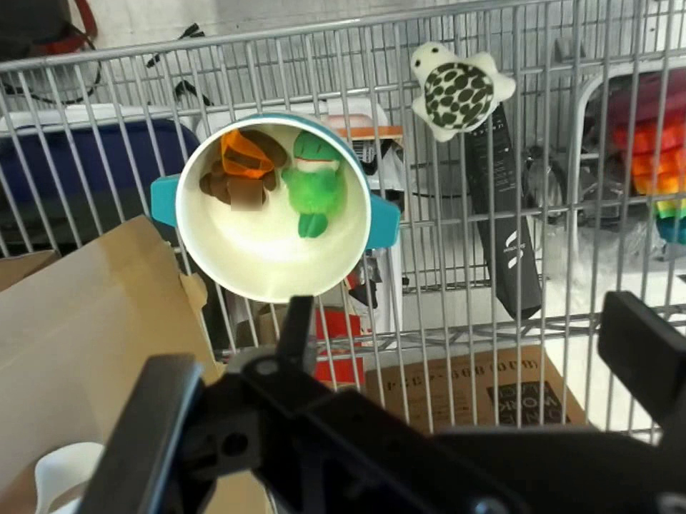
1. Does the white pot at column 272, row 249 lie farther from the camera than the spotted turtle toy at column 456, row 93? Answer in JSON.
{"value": true}
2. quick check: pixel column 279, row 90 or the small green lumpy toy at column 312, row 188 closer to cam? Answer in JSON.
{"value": "small green lumpy toy at column 312, row 188"}
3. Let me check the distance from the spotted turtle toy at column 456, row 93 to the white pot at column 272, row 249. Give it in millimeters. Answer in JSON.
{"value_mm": 168}
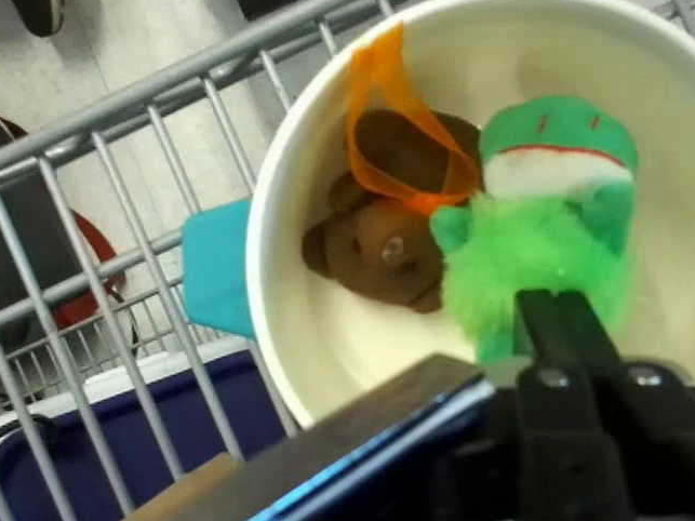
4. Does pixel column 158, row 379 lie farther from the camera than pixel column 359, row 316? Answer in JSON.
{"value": true}
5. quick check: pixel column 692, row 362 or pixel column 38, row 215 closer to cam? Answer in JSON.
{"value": "pixel column 692, row 362"}
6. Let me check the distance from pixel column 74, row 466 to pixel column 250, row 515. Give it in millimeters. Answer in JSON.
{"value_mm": 641}
